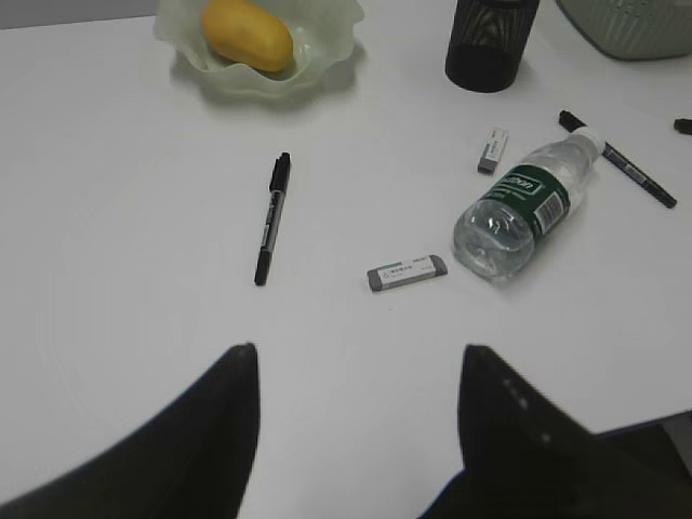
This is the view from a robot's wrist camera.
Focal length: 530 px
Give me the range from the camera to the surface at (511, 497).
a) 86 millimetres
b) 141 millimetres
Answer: a
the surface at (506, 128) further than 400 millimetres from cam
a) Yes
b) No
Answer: a
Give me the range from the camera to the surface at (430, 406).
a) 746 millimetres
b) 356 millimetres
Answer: b
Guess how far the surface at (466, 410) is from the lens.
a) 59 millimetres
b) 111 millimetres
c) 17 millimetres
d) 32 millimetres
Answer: b
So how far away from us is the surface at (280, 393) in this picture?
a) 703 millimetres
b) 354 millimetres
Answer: b
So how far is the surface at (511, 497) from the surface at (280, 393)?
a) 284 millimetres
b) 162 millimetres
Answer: a
